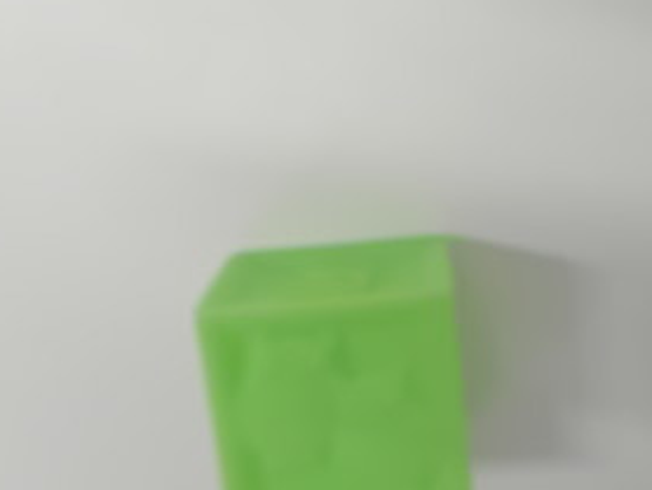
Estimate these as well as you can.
camera to the spot at (219, 97) distance pls
No need to be exact.
29 centimeters
Give me the range from the camera to the spot at (327, 123). No need to be exact.
29 centimeters
Tell me the distance from the viewpoint to the spot at (8, 36). No need to be exact.
29 centimeters
